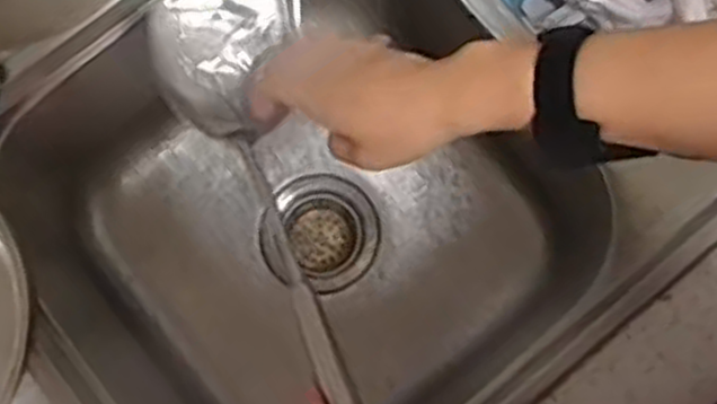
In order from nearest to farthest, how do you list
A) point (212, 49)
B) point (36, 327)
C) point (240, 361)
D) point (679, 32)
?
point (679, 32), point (212, 49), point (36, 327), point (240, 361)

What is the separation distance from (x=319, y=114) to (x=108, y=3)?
246mm

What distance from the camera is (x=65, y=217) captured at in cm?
76.5

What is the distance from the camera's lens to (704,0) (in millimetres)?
768

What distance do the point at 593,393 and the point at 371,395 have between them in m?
0.24

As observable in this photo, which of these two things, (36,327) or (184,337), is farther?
(184,337)

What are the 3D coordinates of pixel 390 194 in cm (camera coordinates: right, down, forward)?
(3.0, -0.7, 83.6)

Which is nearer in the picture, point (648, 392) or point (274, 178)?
point (648, 392)

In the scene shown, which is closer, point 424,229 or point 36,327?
point 36,327

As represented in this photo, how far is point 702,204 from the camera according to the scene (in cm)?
61.8

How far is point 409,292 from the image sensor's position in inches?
32.20

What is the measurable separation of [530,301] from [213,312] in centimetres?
28.0

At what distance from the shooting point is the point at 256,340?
30.65 inches

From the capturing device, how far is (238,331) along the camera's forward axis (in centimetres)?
77.5

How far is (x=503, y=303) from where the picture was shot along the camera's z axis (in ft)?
2.65

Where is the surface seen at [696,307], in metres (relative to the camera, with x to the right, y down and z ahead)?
(0.234, 0.073, 0.615)

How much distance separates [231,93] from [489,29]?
0.714 ft

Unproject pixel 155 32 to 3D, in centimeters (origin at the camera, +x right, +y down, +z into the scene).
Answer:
(-12.5, -10.5, 55.8)

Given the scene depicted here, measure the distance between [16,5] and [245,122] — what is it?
16.9cm

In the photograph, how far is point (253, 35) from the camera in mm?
580

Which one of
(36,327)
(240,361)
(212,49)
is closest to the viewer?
(212,49)

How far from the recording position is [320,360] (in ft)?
1.58

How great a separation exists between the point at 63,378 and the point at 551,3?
19.60 inches
